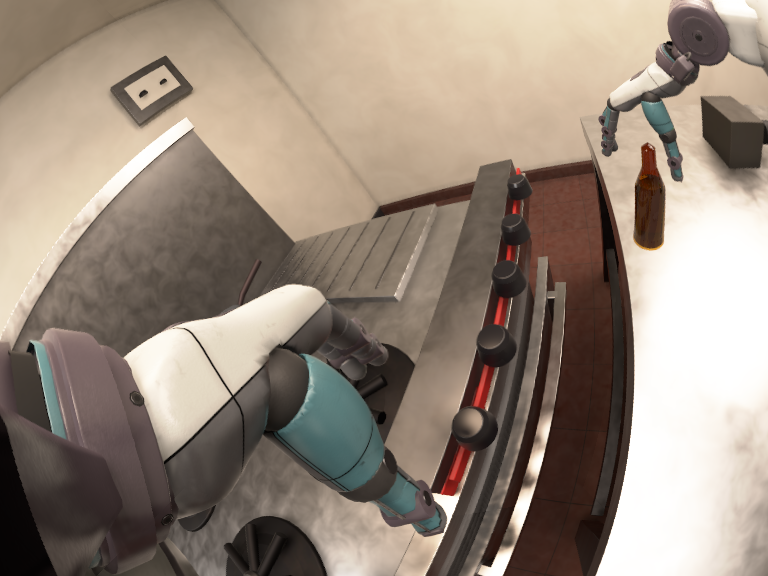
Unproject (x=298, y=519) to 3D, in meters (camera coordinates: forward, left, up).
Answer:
(0.412, 0.158, -0.429)

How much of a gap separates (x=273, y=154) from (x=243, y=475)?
222.9 cm

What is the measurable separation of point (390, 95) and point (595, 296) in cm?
199.2

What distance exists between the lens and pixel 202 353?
6.9cm

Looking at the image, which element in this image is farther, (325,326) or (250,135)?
(250,135)

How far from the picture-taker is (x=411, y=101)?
1.95 meters

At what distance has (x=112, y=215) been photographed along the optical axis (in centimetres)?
64.6

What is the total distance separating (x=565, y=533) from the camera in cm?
66.4

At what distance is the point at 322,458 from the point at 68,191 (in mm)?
2081

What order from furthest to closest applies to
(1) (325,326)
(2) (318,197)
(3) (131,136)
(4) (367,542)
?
1. (2) (318,197)
2. (3) (131,136)
3. (4) (367,542)
4. (1) (325,326)

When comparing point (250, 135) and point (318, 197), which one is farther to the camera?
point (318, 197)

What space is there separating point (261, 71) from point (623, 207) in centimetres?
274.9

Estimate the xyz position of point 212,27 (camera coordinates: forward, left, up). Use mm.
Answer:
(1490, 1453, 2208)

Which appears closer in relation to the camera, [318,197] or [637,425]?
[637,425]

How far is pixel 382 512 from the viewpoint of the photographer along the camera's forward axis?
122 mm

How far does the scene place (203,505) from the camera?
0.05m

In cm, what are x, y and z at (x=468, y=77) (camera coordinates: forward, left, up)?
(162.9, -58.7, 146.3)

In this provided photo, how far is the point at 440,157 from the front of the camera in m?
2.28

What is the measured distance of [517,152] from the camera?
195.2 centimetres

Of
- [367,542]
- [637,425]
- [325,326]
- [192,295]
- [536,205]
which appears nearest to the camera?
[325,326]

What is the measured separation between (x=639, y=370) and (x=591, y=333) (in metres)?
1.02

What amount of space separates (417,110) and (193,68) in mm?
1811

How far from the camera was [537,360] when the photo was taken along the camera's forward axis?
57.7cm
